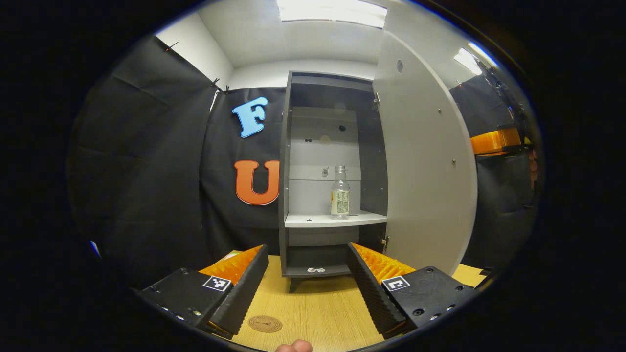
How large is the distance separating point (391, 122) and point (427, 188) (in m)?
0.256

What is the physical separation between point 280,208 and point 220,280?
1.130 ft

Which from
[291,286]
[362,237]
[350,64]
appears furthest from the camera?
[350,64]

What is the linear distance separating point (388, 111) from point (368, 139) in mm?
186

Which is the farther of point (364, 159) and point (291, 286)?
point (364, 159)

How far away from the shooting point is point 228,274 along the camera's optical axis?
80mm

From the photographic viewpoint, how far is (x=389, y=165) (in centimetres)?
44.8

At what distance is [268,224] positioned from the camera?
79.5 cm

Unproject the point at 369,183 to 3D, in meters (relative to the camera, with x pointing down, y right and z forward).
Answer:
(0.033, 0.237, 0.606)

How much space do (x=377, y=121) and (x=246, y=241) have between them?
37.50 inches

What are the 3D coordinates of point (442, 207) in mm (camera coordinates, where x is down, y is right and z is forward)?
(70, 264, 229)

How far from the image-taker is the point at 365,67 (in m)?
1.256

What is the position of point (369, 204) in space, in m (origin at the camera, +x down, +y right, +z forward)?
(0.131, 0.240, 0.600)

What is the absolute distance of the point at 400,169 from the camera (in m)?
0.385

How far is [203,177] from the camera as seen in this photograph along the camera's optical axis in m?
0.782

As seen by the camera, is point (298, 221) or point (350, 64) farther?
point (350, 64)

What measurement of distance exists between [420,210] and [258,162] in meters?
0.797

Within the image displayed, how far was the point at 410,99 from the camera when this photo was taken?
0.986 feet

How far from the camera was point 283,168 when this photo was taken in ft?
1.371

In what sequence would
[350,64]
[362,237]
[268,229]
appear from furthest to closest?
[350,64]
[268,229]
[362,237]

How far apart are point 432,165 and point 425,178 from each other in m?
0.042

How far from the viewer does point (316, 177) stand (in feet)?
2.246

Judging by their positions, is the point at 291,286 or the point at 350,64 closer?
the point at 291,286
